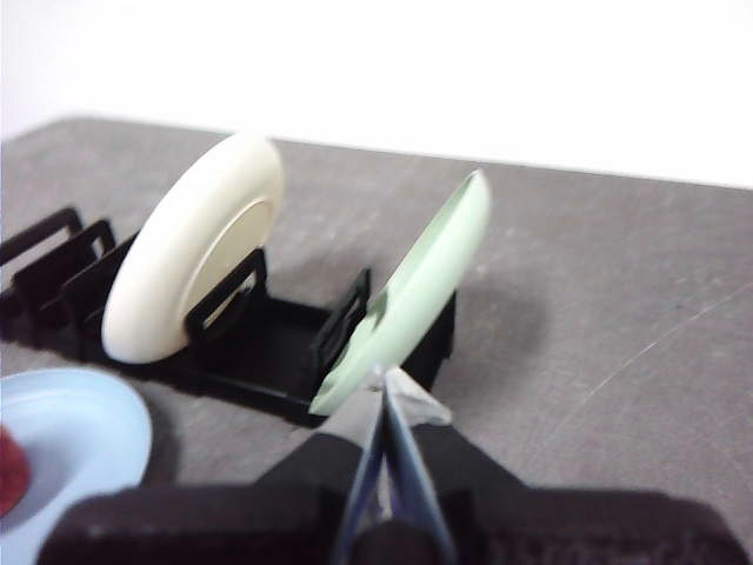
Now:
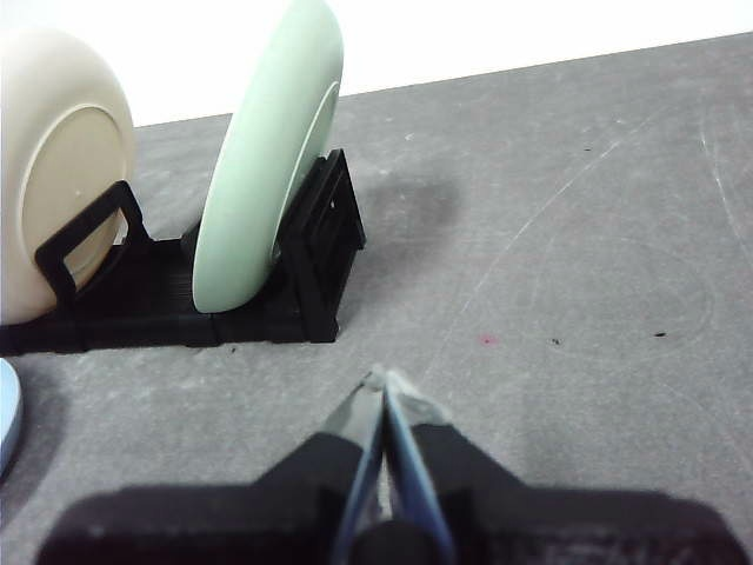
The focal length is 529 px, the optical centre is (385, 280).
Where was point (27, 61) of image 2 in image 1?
[223, 175]
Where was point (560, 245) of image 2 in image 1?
[632, 417]
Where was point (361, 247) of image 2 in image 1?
[448, 356]
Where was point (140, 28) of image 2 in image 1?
[285, 54]
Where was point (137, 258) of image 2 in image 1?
[255, 312]
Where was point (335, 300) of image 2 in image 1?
hidden
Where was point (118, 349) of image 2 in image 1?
[227, 400]
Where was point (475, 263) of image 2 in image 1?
[550, 410]
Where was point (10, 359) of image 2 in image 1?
[135, 381]
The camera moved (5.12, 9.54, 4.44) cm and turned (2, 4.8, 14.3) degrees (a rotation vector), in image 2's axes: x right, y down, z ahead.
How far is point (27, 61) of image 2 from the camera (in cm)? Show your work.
Same point in image 1: (223, 175)
Lens distortion: small
Without the rotation = (223, 175) rotated by (-2, -4.8, -14.3) degrees = (155, 241)
Shift in y = 241 - 61 = 180 px
Pixels from centre = 241 - 280 = -39 px
Depth = (focal length * move down - pixels from centre * move ahead) / shift = (529 * 9.54 - (-39) * 4.44) / 180 = (5046.66 - (-173.16)) / 180 = 5219.82 / 180 = 29.0 cm
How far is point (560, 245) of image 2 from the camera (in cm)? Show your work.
Same point in image 1: (632, 417)
Lens distortion: small
Without the rotation = (632, 417) rotated by (-2, -4.8, -14.3) degrees = (609, 373)
Shift in y = 373 - 245 = 128 px
Pixels from centre = 373 - 280 = 93 px
Depth = (focal length * move down - pixels from centre * move ahead) / shift = (529 * 9.54 - 93 * 4.44) / 128 = (5046.66 - 412.92) / 128 = 4633.74 / 128 = 36.2 cm
